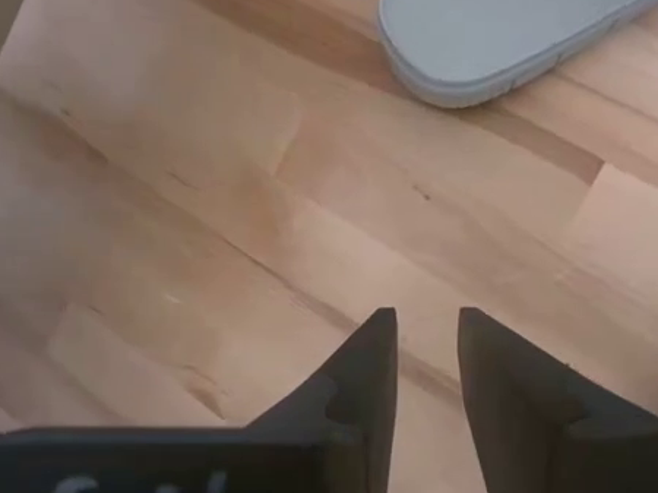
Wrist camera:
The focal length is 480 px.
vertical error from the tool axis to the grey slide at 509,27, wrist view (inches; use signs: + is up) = 2.8
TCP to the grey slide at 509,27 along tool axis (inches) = 5.4
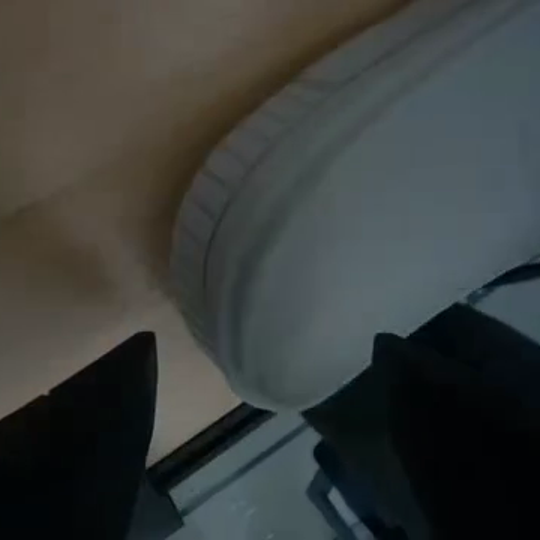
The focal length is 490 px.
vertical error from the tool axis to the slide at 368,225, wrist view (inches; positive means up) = 1.1
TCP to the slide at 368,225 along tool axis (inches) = 0.5
